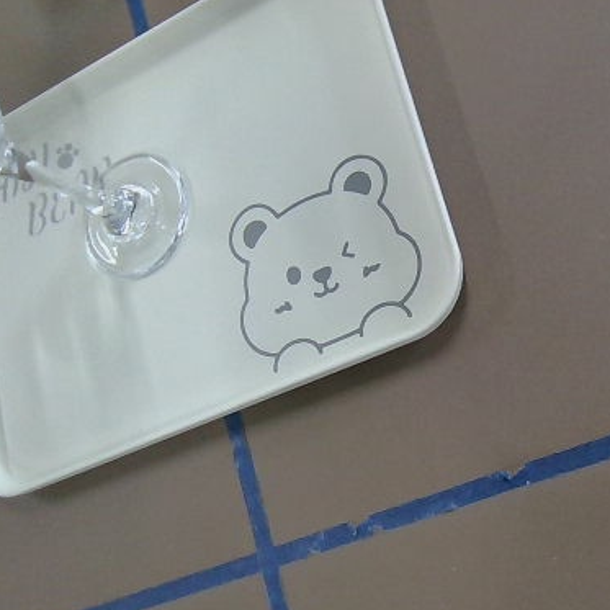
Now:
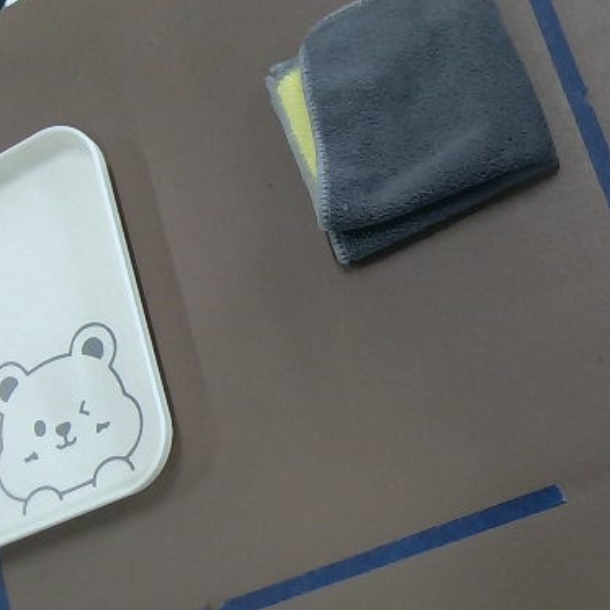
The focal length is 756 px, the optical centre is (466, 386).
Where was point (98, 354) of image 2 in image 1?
[365, 189]
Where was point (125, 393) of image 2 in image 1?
[398, 231]
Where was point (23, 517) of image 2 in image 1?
[274, 374]
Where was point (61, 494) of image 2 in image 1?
[320, 347]
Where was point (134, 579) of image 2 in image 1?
[410, 440]
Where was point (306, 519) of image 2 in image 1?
out of view
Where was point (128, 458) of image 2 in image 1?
[403, 304]
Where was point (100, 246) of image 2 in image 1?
[365, 70]
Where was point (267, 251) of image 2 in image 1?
[574, 62]
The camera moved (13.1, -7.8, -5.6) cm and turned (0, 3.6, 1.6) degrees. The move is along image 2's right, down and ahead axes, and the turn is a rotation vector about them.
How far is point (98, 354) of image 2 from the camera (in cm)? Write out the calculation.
In image 1: (365, 189)
Lens distortion: small
With the camera's turn undone = (365, 189) rotated by (0, -3.6, -1.6) degrees = (311, 190)
Shift in x = 311 - 98 = 213 px
Pixels from centre = 311 - 466 = -155 px
Depth = (focal length * move right - pixels from centre * move ahead) / shift = (756 * 13.1 - (-155) * (-5.6)) / 213 = (9903.6 - 868) / 213 = 9035.6 / 213 = 42.4 cm
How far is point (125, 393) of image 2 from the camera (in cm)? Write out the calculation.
In image 1: (398, 231)
Lens distortion: small
With the camera's turn undone = (398, 231) rotated by (0, -3.6, -1.6) degrees = (345, 232)
Shift in x = 345 - 125 = 220 px
Pixels from centre = 345 - 466 = -121 px
Depth = (focal length * move right - pixels from centre * move ahead) / shift = (756 * 13.1 - (-121) * (-5.6)) / 220 = (9903.6 - 677.6) / 220 = 9226 / 220 = 41.9 cm
